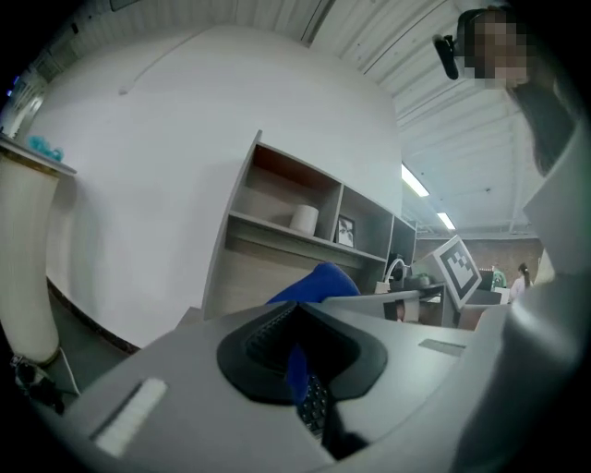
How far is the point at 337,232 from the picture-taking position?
0.559m

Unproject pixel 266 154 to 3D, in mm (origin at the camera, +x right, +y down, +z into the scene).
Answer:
(-89, -248, 391)

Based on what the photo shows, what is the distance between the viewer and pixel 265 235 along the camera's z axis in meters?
0.473

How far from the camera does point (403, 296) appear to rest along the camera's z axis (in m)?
0.107

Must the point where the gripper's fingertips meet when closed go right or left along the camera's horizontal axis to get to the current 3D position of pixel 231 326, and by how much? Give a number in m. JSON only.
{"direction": "left", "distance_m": 0.042}

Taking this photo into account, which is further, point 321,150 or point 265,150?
point 321,150

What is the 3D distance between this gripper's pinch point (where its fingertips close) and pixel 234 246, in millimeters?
403

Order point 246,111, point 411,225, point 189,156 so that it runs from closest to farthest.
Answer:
point 189,156
point 246,111
point 411,225

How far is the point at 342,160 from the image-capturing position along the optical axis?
0.656 metres

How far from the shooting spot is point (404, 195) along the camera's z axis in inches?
112.87

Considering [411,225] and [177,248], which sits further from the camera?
[411,225]

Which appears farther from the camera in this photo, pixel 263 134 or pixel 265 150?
pixel 263 134

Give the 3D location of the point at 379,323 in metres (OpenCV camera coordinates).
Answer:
(0.046, 0.049, 0.062)

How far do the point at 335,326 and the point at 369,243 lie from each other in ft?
2.193

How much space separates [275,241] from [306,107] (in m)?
0.740

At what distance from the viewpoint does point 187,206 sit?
420 millimetres

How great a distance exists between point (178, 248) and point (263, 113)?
0.683m

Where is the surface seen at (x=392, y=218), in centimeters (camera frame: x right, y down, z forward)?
(43.7, -7.4, 54.7)

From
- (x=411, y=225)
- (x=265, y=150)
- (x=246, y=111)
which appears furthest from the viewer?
(x=411, y=225)

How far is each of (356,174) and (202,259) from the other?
2.688 feet

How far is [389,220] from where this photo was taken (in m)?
0.562

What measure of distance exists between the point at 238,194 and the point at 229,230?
0.122m

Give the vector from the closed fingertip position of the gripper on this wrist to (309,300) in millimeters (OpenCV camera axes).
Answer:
(7, 14, 25)

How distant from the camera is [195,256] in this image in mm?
420

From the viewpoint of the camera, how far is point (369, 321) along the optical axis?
0.066m

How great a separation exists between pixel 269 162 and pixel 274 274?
0.398m

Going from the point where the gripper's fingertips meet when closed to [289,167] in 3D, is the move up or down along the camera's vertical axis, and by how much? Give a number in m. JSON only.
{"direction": "up", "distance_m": 0.279}
